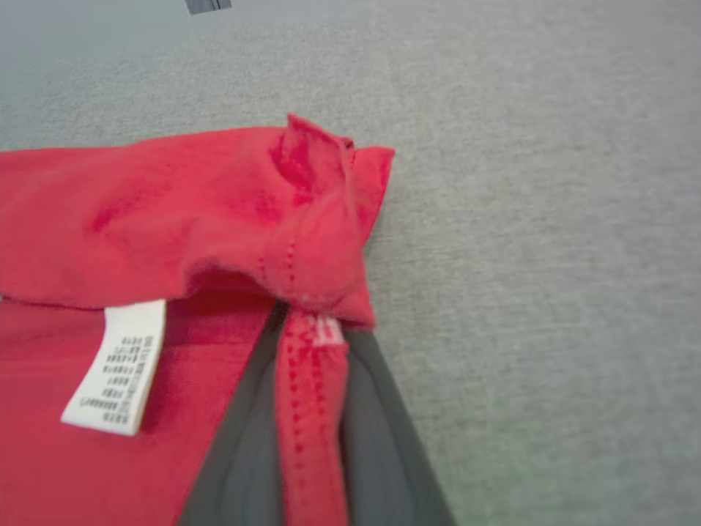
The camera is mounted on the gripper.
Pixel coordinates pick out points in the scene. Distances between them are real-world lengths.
Query: distance the point at (538, 233) and the point at (196, 97)
A rough figure will do.
Result: 17 centimetres
Query: distance the point at (51, 406) and the point at (620, 391)
A rough figure will do.
Result: 16 centimetres
Query: distance the point at (669, 417) and the point at (141, 432)
A rough figure will do.
Result: 14 centimetres
Query: Find the depth of the point at (49, 77). A rough figure will do.
Result: 21 centimetres
Query: the point at (196, 97) or the point at (51, 406) nearer to camera
Result: the point at (51, 406)
